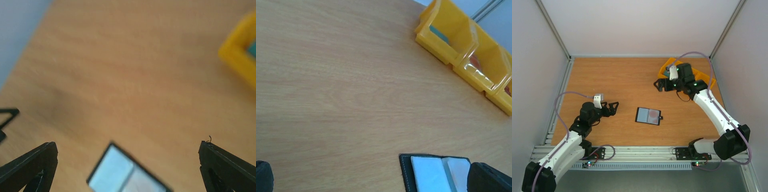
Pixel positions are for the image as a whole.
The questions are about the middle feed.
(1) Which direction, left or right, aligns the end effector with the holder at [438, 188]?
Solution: right
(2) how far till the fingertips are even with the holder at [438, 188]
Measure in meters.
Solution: approx. 0.131 metres
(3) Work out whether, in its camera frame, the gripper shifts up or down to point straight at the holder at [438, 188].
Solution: down
